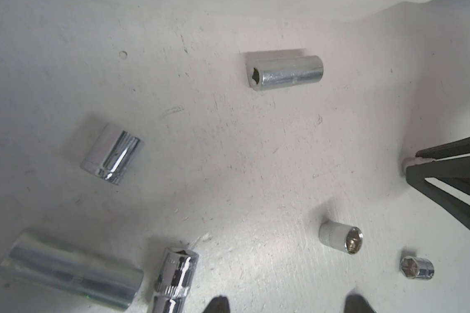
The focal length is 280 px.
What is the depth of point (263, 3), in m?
0.140
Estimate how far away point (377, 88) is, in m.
0.231
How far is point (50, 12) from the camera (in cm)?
11.8
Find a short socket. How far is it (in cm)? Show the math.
Location: (176, 273)
Edge pixels: (156, 281), (188, 291)
Apparent size = sqrt((188 - 156)**2 + (291 - 281)**2) = 34 px
Real size ~ 1.5 cm
Depth = focal length * real size / apparent size = 280 * 1.5 / 34 = 12.4 cm
